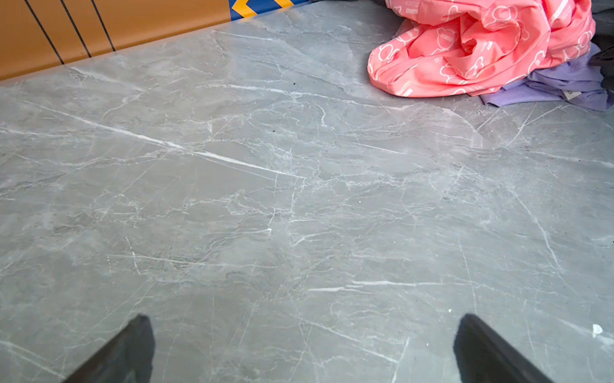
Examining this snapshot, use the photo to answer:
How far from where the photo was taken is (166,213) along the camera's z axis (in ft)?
1.048

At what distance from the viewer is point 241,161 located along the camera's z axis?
0.357m

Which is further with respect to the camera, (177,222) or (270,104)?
(270,104)

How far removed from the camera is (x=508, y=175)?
367 mm

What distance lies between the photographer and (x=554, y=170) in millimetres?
376

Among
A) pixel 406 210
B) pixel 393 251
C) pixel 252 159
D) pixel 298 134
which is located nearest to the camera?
pixel 393 251

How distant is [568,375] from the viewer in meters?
0.266

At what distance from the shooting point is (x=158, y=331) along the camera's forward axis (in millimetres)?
265

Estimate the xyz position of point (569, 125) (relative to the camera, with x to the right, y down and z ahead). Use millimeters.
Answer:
(362, -87, 420)

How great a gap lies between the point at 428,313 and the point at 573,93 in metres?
0.379

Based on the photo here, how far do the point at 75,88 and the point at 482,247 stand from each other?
52.7 centimetres

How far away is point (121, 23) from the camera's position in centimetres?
46.2

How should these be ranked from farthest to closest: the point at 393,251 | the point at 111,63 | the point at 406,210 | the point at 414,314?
the point at 111,63
the point at 406,210
the point at 393,251
the point at 414,314

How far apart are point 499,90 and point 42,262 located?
561 millimetres

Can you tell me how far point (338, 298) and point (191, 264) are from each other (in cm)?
13.6

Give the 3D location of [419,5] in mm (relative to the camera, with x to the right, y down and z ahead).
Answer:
(144, -222, 374)

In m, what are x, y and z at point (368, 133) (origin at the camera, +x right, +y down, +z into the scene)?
(0.078, -0.071, 0.391)

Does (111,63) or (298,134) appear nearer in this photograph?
(298,134)

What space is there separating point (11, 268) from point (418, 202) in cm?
38.9

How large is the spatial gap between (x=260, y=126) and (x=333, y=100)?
0.108 metres

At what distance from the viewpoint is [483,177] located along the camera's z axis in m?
0.364

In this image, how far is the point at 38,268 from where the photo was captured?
0.285m

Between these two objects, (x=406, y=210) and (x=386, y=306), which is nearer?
(x=386, y=306)
